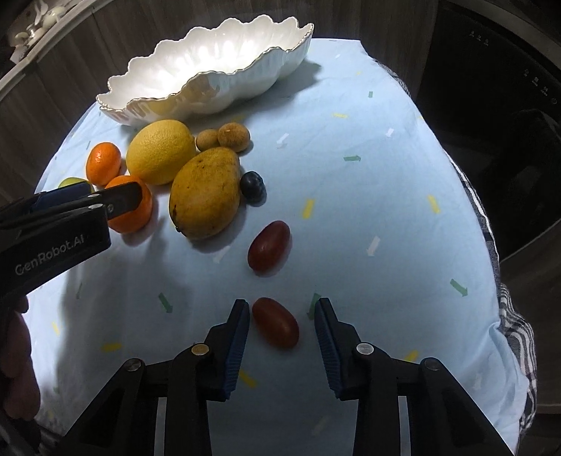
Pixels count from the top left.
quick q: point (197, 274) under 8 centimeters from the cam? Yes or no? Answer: No
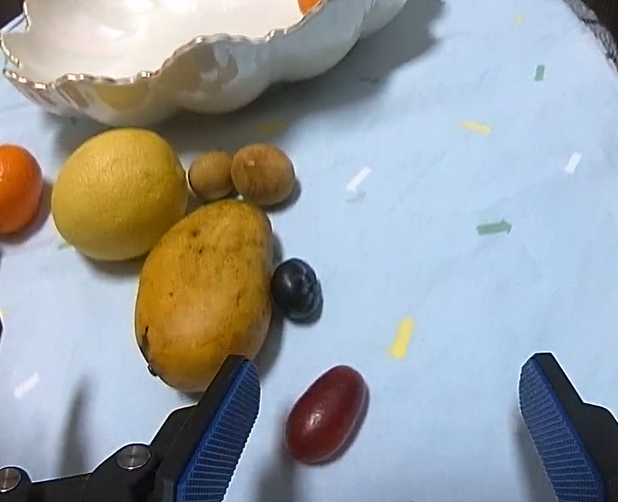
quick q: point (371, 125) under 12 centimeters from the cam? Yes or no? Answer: No
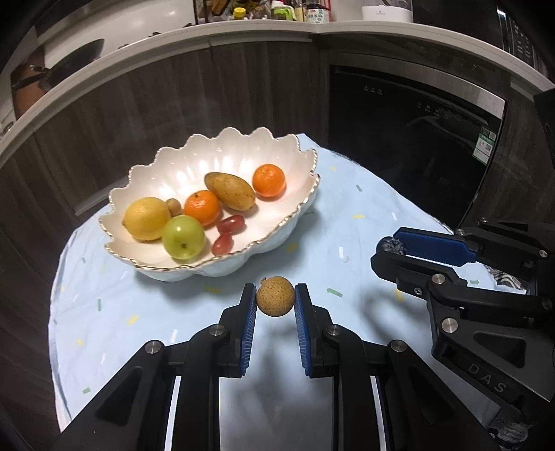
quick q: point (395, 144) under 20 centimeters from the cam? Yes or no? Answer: No
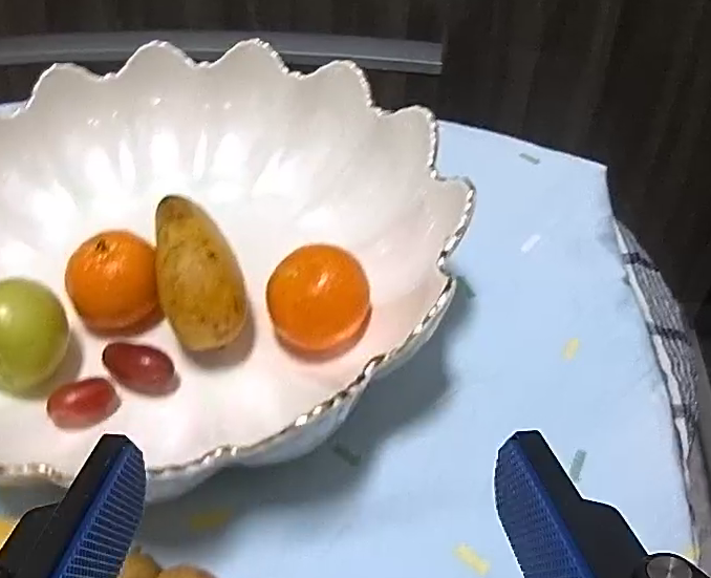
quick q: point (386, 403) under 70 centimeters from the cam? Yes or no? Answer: Yes
